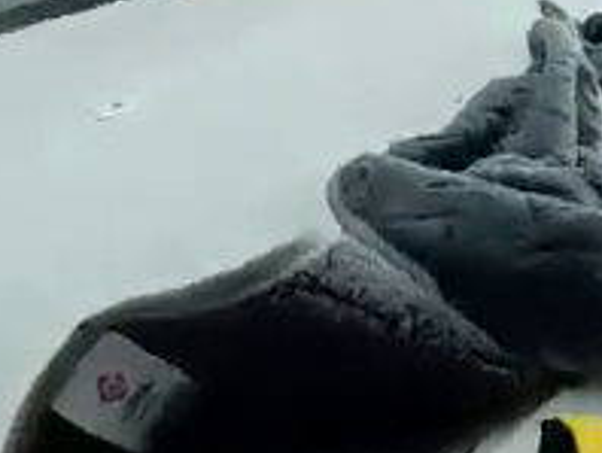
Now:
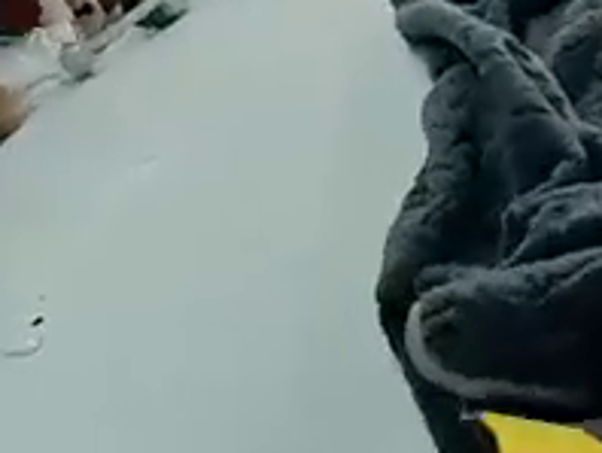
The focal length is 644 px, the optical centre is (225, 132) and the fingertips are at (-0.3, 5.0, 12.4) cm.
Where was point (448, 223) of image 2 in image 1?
[437, 152]
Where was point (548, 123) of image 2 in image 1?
[561, 128]
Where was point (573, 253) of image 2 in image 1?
[482, 180]
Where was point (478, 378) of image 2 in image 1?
[359, 217]
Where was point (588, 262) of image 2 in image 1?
[484, 187]
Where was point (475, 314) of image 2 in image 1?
[381, 170]
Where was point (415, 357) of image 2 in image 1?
[332, 187]
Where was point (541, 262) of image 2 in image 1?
[458, 175]
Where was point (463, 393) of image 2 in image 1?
[346, 225]
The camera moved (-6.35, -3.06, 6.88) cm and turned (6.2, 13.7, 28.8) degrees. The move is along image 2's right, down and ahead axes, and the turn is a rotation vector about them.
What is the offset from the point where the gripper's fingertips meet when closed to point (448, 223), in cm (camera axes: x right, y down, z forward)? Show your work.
In image 1: (437, 152)
Lens distortion: small
With the camera's turn undone = (437, 152) rotated by (-6.2, -13.7, -28.8) degrees = (283, 154)
Shift in x = 283 - 448 = -165 px
Pixels from centre = 283 - 225 = 58 px
Depth = (focal length · move right - pixels from centre · move ahead) / shift = (644 · (-6.35) - 58 · 6.88) / (-165) = (-4089.4 - 399.04) / (-165) = -4488.44 / (-165) = 27.2 cm
Right of the camera ≈ 9.9 cm
Down from the camera ≈ 4.0 cm
Offset = (right, down, depth) - fingertips = (9.9, 4.0, 27.2) - (-0.3, 5.0, 12.4) = (10.2, -1.0, 14.8) cm
Between the fingers? no
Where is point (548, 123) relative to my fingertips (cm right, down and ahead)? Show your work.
In image 1: (561, 128)
Lens distortion: large, but it has little effect on this depth
With the camera's turn undone = (561, 128) rotated by (-6.2, -13.7, -28.8) degrees = (366, 81)
Shift in x = 366 - 548 = -182 px
Pixels from centre = 366 - 225 = 141 px
Depth = (focal length · move right - pixels from centre · move ahead) / shift = (644 · (-6.35) - 141 · 6.88) / (-182) = (-4089.4 - 970.08) / (-182) = -5059.48 / (-182) = 27.8 cm
Right of the camera ≈ 15.4 cm
Down from the camera ≈ -0.4 cm
Offset = (right, down, depth) - fingertips = (15.4, -0.4, 27.8) - (-0.3, 5.0, 12.4) = (15.7, -5.4, 15.4) cm
Between the fingers? no
